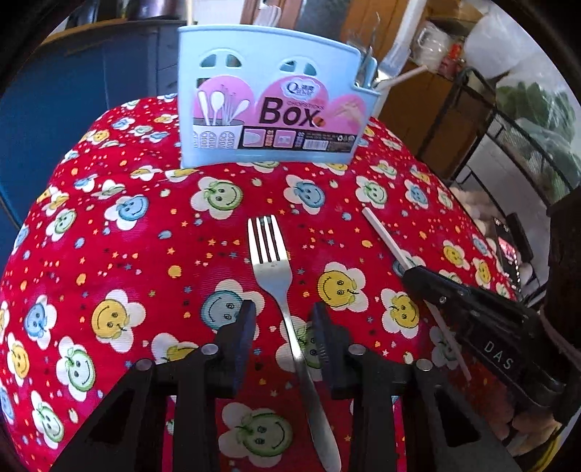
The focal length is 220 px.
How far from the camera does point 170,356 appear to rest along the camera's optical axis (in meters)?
0.098

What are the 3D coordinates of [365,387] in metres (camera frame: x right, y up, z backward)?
(0.025, -0.045, -0.059)

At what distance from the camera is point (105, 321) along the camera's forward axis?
9.6 cm

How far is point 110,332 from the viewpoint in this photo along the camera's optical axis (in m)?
0.094

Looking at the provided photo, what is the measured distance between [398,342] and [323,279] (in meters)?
0.069

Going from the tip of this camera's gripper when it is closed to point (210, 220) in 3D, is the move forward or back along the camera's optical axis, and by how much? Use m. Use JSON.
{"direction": "forward", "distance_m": 0.023}

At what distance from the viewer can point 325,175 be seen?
204mm

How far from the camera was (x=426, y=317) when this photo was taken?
0.142 metres

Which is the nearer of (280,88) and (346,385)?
(346,385)

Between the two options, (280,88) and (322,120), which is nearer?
(280,88)

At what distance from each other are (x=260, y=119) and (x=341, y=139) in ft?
0.288

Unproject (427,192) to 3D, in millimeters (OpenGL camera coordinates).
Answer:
(185, 73, -245)

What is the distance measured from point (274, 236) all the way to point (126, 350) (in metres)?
0.121

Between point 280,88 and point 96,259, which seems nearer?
point 96,259

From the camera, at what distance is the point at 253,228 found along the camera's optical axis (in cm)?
15.7

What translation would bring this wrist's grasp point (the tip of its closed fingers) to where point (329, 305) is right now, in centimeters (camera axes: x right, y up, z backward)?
(2.7, 0.0, -0.5)

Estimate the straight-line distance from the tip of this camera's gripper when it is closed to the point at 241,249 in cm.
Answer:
4.9

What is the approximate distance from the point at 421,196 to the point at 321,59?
7.70 inches

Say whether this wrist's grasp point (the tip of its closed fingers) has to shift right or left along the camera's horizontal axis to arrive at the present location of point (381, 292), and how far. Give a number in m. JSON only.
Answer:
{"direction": "right", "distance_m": 0.068}

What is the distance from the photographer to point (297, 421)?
0.303 ft

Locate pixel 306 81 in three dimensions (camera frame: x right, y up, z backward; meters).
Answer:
(0.016, 0.135, -0.144)

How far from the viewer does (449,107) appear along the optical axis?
0.315 m

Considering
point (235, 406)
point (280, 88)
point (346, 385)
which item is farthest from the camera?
point (280, 88)

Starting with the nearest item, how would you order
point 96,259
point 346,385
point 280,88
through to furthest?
1. point 346,385
2. point 96,259
3. point 280,88

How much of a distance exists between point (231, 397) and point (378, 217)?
0.612ft

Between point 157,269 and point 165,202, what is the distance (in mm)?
55

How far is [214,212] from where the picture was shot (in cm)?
15.7
